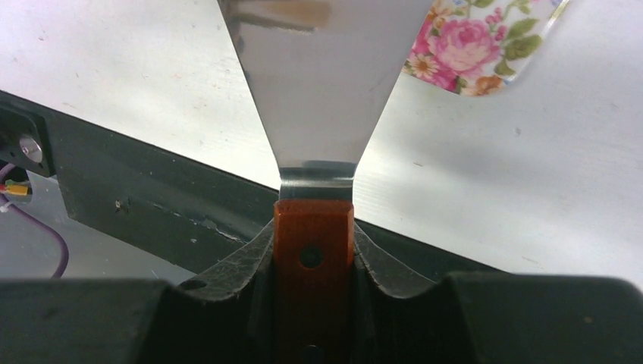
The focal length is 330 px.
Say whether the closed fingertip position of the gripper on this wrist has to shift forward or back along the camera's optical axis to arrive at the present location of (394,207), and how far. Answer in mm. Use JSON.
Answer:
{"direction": "forward", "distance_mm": 80}

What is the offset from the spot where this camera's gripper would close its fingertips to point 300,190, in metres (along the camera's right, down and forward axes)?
(-0.003, -0.015, -0.039)

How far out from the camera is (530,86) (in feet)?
0.56

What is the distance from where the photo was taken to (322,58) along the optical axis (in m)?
0.10

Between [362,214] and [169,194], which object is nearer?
[362,214]

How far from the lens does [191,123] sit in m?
0.26

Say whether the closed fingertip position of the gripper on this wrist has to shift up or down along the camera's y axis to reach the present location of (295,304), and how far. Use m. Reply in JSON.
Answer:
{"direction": "down", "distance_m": 0.017}

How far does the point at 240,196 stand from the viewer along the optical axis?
27.4cm

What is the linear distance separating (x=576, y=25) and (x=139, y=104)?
0.29 meters

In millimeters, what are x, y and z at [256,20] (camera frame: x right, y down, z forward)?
(-18, -45, 93)

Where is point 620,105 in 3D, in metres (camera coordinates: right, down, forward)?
(0.149, -0.037, 0.161)

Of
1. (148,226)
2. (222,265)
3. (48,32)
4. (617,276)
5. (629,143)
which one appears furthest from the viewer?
(148,226)

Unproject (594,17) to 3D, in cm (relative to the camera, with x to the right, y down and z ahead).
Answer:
(12.7, -7.5, 15.0)

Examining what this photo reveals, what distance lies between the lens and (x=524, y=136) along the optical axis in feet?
0.59

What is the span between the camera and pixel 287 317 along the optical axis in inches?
3.69

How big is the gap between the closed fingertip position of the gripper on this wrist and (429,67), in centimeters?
10.4

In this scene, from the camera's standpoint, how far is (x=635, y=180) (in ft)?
0.56

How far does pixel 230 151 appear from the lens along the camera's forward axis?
10.12 inches

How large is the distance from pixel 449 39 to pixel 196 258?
29.2 cm

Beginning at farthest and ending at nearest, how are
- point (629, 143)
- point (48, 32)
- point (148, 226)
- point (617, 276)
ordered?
point (148, 226) → point (48, 32) → point (617, 276) → point (629, 143)

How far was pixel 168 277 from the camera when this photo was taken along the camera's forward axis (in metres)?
0.36

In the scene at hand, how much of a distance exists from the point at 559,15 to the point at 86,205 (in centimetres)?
43.6

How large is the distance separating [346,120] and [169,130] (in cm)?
21.4

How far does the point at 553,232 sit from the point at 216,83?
241mm

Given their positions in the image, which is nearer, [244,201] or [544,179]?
[544,179]

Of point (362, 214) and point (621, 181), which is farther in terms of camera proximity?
point (362, 214)

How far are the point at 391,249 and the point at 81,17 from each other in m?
0.29
